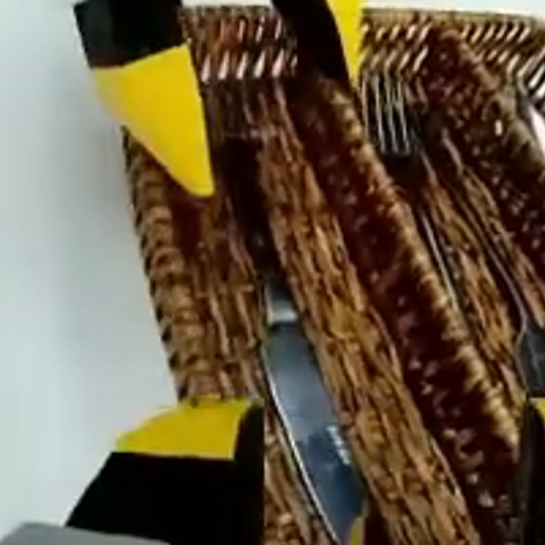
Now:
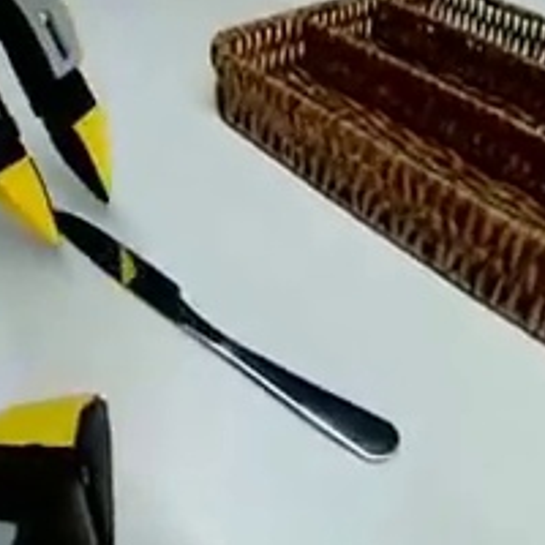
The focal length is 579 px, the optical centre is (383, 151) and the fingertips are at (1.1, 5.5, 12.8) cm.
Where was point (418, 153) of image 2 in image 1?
[340, 330]
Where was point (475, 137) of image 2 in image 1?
[428, 364]
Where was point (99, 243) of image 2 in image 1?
out of view
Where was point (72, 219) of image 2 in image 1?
out of view
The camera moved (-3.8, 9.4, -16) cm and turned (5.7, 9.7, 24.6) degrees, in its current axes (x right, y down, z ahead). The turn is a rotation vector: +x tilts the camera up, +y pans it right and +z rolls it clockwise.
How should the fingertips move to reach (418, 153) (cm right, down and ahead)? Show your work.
Match in image 1: (340, 330)
Lens distortion: small
With the camera's turn undone = (340, 330) rotated by (-5.7, -9.7, -24.6) degrees = (335, 420)
Shift in y = 420 - 153 = 267 px
Pixels from centre = 420 - 151 = 269 px
Depth = (focal length · move down - pixels from centre · move ahead) / shift = (579 · 9.4 - 269 · (-16)) / 267 = (5442.6 - (-4304)) / 267 = 9746.6 / 267 = 36.5 cm
Right of the camera = (x - centre x) · depth / focal length = (418 - 383) · 36.5 / 579 = 2.2 cm
Down from the camera = (y - centre y) · depth / focal length = (153 - 151) · 36.5 / 579 = 0.1 cm
From the fingertips = (right, down, depth) - fingertips = (2.2, 0.1, 36.5) - (1.1, 5.5, 12.8) = (1.1, -5.4, 23.7) cm
Between the fingers? no
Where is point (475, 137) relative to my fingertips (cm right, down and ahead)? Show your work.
Match in image 1: (428, 364)
Lens distortion: small
With the camera's turn undone = (428, 364) rotated by (-5.7, -9.7, -24.6) degrees = (432, 408)
Shift in y = 408 - 137 = 271 px
Pixels from centre = 408 - 151 = 257 px
Depth = (focal length · move down - pixels from centre · move ahead) / shift = (579 · 9.4 - 257 · (-16)) / 271 = (5442.6 - (-4112)) / 271 = 9554.6 / 271 = 35.3 cm
Right of the camera = (x - centre x) · depth / focal length = (475 - 383) · 35.3 / 579 = 5.6 cm
Down from the camera = (y - centre y) · depth / focal length = (137 - 151) · 35.3 / 579 = -0.9 cm
From the fingertips = (right, down, depth) - fingertips = (5.6, -0.9, 35.3) - (1.1, 5.5, 12.8) = (4.5, -6.4, 22.5) cm
Between the fingers? no
